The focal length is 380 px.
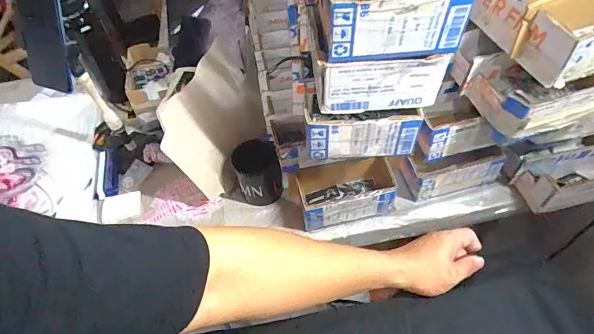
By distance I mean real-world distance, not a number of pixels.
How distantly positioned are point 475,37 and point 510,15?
72mm

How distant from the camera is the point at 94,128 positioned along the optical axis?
871 mm

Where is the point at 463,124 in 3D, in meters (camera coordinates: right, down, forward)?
(0.257, -0.065, 0.588)

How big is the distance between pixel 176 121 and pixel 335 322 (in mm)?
383

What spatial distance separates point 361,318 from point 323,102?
265 mm

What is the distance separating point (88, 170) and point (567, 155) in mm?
922

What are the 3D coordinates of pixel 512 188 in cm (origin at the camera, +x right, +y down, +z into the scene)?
(38.2, 3.8, 67.8)

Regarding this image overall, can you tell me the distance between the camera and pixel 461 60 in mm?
612

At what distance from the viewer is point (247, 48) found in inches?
31.81

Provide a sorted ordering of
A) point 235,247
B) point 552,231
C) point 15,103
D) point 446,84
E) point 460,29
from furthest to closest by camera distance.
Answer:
1. point 15,103
2. point 552,231
3. point 446,84
4. point 460,29
5. point 235,247

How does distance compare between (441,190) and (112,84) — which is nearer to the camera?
(441,190)

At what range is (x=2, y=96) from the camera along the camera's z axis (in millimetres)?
1002

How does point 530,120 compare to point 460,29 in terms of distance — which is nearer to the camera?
point 460,29

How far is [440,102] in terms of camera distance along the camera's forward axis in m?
0.677

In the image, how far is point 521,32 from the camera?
490 mm

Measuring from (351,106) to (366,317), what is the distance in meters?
0.257

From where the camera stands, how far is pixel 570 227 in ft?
2.477

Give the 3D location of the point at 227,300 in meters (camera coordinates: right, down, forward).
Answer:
(-0.061, 0.118, 0.336)

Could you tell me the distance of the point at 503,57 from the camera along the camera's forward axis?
1.835ft

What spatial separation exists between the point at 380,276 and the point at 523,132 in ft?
0.966

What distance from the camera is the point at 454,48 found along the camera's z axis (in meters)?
0.431

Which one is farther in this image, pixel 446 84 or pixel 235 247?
pixel 446 84

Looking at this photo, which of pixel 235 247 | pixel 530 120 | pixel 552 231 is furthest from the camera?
pixel 552 231
